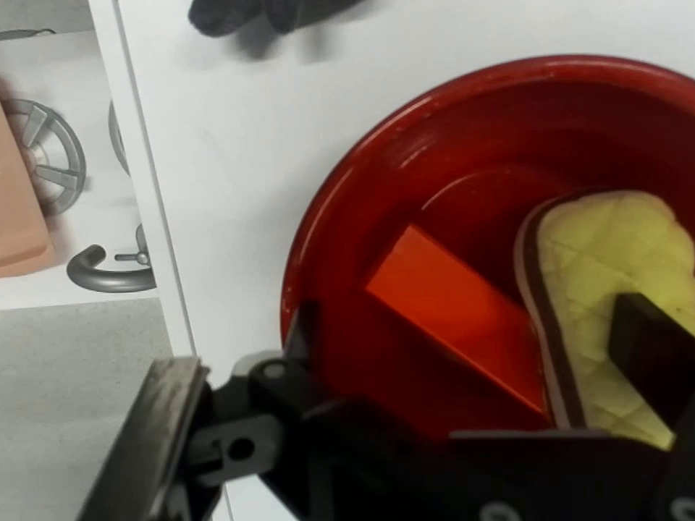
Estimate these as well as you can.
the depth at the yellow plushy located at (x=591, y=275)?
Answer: Its depth is about 15.4 centimeters.
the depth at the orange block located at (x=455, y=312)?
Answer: Its depth is about 18.1 centimeters.
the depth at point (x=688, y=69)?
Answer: Its depth is about 17.7 centimeters.
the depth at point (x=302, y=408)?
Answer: Its depth is about 9.9 centimeters.
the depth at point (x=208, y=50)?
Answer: Its depth is about 19.5 centimeters.
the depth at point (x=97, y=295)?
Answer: Its depth is about 65.9 centimeters.
